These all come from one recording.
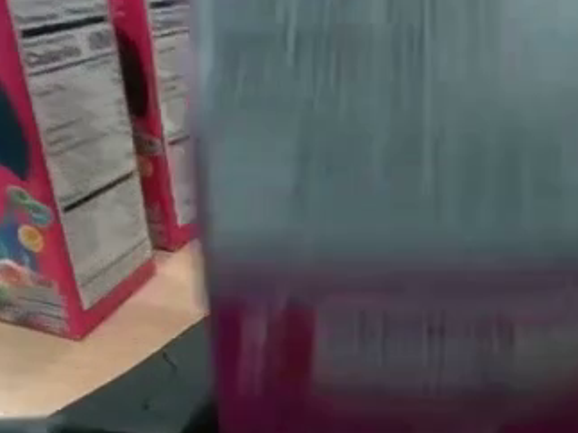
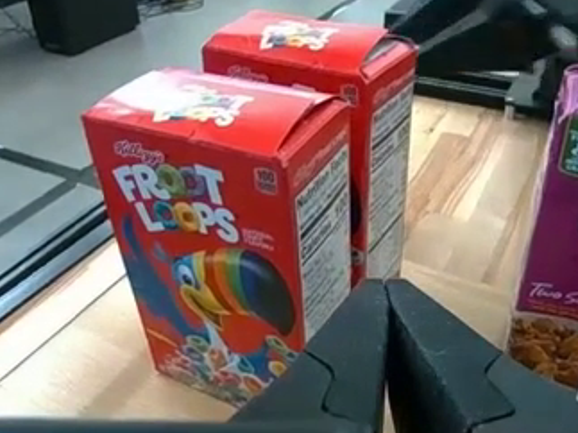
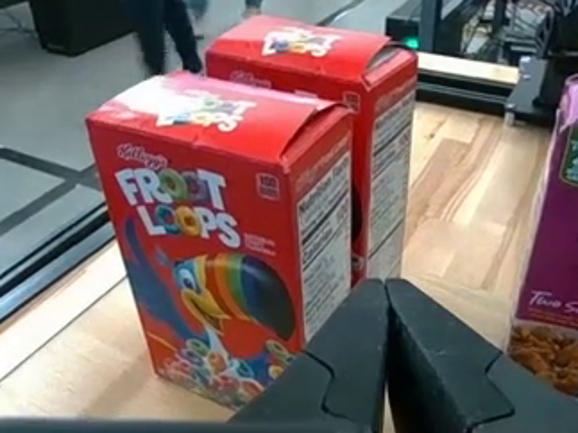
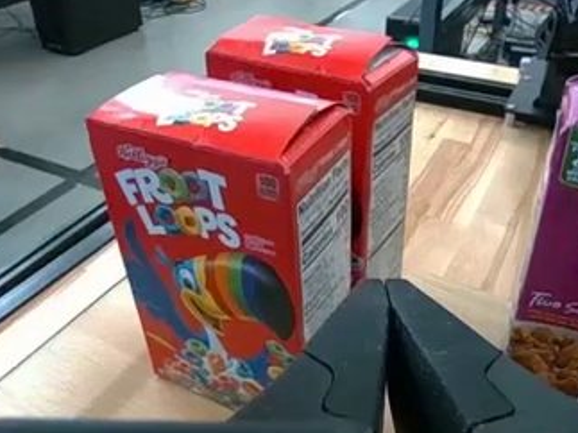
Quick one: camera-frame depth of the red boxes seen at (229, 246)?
About 0.180 metres.

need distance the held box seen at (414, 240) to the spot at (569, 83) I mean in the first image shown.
About 0.020 metres.

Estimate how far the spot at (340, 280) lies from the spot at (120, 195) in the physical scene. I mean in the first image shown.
About 0.144 metres.

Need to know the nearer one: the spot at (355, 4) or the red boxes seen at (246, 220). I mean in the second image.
The red boxes seen at (246, 220).

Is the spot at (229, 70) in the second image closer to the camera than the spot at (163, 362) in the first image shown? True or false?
False.

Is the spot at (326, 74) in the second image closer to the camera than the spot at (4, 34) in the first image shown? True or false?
False.

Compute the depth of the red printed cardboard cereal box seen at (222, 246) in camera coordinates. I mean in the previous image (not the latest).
About 0.181 metres.

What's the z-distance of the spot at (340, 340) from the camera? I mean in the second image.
About 0.078 metres.

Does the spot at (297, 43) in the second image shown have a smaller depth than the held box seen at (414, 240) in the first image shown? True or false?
False.

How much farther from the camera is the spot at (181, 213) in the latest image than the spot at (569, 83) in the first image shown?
0.134 metres.

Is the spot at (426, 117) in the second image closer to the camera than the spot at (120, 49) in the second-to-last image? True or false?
True.

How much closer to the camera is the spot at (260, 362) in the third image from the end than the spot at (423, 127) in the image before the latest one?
0.534 metres.

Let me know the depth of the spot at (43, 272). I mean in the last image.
About 0.515 metres.

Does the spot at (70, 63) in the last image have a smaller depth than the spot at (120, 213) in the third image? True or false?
False.

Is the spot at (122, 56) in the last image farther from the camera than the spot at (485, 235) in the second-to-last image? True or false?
True.

